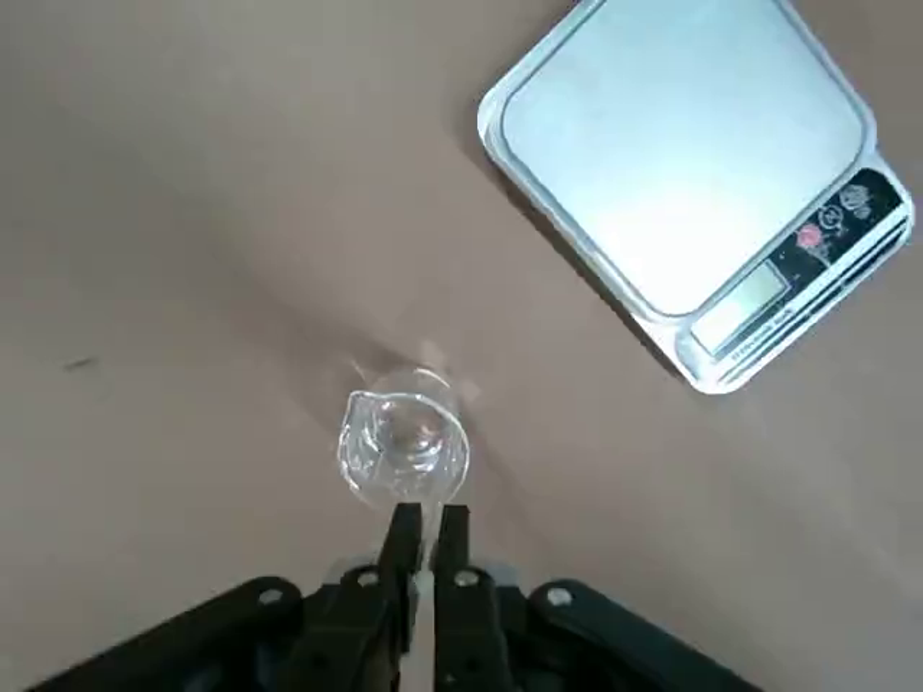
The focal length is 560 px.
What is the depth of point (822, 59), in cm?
25.9
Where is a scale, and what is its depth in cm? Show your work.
Position in the image: (694, 143)
Edge pixels: (584, 262), (824, 52)
Apparent size = √((824 - 584)² + (262 - 52)²) = 319 px
Actual size ≈ 14.6 cm
Depth = focal length × actual size / apparent size = 560 × 14.6 / 319 = 25.6 cm
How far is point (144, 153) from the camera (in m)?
0.288
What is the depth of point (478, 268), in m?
0.307
